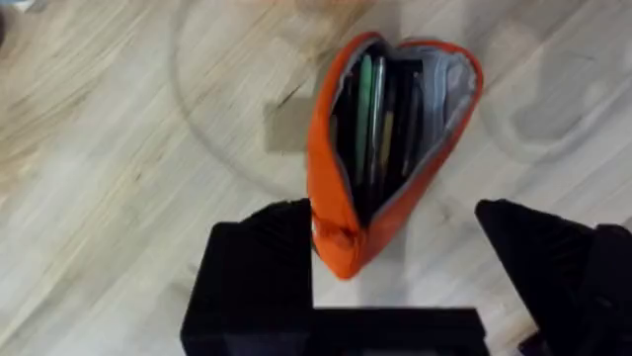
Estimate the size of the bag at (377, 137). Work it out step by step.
Physical size ≈ 21.5 cm
Endpoints: (319, 254), (426, 41)
Apparent size = √((426 − 319)² + (254 − 41)²) = 238 px
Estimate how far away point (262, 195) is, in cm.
37.4
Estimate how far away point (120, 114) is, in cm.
34.4
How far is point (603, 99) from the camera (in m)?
0.352
